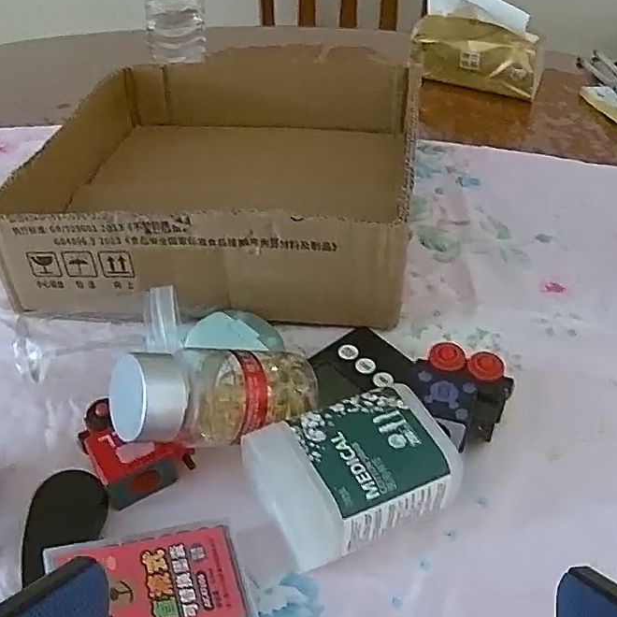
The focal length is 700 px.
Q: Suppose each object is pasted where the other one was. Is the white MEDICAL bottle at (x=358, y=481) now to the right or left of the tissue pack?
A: right
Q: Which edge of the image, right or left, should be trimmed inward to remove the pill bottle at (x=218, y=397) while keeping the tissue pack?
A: left
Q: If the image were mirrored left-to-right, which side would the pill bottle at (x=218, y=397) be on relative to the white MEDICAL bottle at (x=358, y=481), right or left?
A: right
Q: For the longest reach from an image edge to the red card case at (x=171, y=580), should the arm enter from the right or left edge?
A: right
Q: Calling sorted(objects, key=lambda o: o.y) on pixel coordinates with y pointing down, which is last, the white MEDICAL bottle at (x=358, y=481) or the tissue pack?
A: the white MEDICAL bottle
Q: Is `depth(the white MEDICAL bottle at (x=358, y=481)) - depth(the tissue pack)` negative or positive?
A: negative
